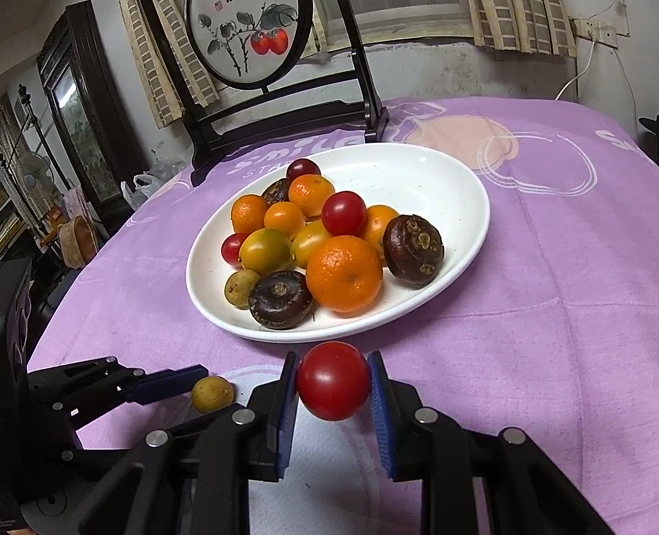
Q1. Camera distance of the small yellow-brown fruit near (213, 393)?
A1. Roughly 6.1 inches.

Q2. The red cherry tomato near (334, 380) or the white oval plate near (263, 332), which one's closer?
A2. It's the red cherry tomato.

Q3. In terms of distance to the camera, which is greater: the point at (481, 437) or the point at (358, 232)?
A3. The point at (358, 232) is the farther one.

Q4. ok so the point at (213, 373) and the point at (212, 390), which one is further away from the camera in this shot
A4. My answer is the point at (213, 373).

